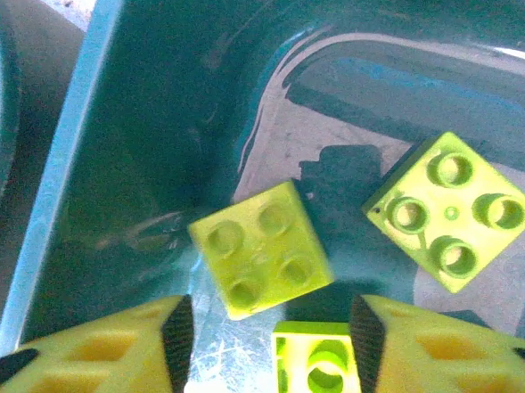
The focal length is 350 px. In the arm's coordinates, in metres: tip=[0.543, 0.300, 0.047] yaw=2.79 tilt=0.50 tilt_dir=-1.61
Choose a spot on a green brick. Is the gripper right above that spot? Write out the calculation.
Green brick: pixel (315, 362)
Where the gripper would land: (276, 302)
Gap right in the image ≈ 0.010 m
Gap up in the image ≈ -0.020 m
Image right, in the arm's axes = (cos(yaw), sin(yaw)) = (cos(2.79), sin(2.79)) = (-0.939, 0.344)
Image up, in the arm's axes = (-sin(yaw), cos(yaw)) = (-0.344, -0.939)
Move = gap right * image right + gap up * image up = 0.010 * (-0.939, 0.344) + (-0.020) * (-0.344, -0.939) = (-0.003, 0.022) m
New position = tip + move = (0.543, 0.300) + (-0.003, 0.022) = (0.540, 0.322) m
Distance to move = sqrt((-0.003)^2 + 0.022^2) = 0.022 m
Lined up (within 0.02 m)? 0.022 >= 0.02, so no
